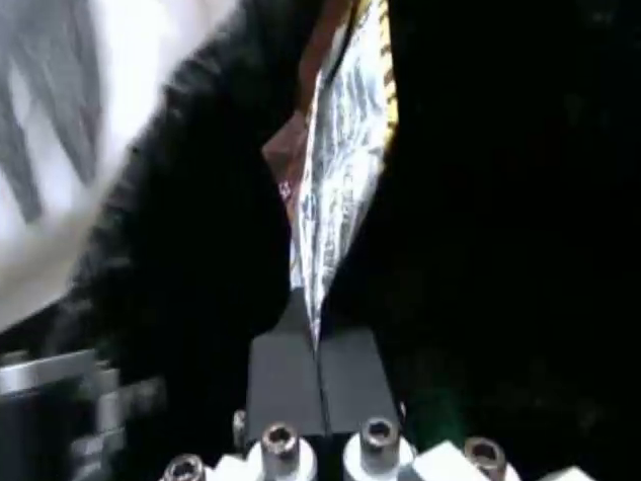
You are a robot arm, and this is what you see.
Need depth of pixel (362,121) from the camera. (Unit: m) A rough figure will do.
0.13 meters
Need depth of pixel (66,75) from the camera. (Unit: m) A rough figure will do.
0.39 meters
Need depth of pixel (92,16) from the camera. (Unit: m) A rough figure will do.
0.39 meters
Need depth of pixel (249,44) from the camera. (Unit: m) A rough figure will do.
0.21 meters
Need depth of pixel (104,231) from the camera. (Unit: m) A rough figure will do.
0.21 meters
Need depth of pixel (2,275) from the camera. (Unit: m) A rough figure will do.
0.40 meters
